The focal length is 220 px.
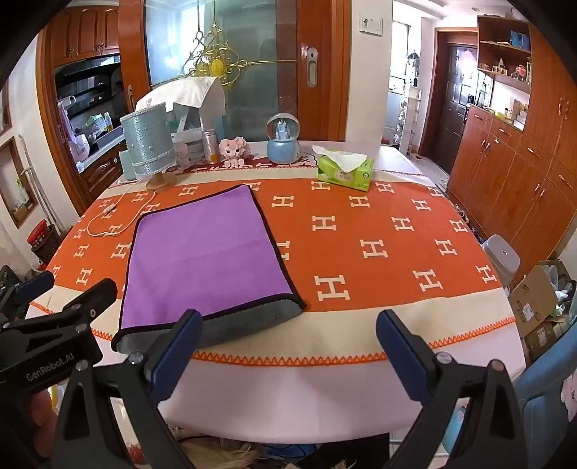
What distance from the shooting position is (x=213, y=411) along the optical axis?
0.652 feet

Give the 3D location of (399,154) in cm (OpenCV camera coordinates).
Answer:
(42.8, -36.1, 72.5)

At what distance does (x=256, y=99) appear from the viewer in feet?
2.350

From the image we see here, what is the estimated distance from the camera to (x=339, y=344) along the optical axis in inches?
10.28

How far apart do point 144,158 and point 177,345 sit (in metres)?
0.560

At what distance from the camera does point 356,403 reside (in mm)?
205

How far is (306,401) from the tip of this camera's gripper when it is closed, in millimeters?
165

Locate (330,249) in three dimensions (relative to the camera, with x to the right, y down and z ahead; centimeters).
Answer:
(7.2, 0.2, 38.1)

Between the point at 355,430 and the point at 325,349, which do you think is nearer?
the point at 355,430

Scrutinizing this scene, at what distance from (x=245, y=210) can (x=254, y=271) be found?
160 millimetres

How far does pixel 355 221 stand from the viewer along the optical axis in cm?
43.3

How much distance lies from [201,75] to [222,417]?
98.9cm

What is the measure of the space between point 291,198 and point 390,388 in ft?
1.370

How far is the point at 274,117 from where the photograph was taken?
54.5 centimetres

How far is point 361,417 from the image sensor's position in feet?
0.627

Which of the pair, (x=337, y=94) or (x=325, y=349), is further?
(x=337, y=94)

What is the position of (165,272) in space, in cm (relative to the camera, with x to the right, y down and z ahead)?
(-21.4, 4.3, 33.8)

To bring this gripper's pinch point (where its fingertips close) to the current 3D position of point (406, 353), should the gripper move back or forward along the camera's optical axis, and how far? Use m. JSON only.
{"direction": "back", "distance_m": 0.052}

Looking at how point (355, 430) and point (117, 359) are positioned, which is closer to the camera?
point (355, 430)

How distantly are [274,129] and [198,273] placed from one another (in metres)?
0.469

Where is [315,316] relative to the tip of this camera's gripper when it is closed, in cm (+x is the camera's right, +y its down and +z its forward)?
(3.5, 5.7, 16.2)

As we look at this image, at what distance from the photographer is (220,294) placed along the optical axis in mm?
313

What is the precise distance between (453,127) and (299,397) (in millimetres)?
3315

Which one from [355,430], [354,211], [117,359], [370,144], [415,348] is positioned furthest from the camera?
[370,144]

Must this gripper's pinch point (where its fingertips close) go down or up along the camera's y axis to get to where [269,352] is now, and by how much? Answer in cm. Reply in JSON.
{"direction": "down", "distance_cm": 9.5}

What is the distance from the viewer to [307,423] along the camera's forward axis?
0.192 metres

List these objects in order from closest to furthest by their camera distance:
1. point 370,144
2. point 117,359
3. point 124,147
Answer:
point 117,359
point 370,144
point 124,147
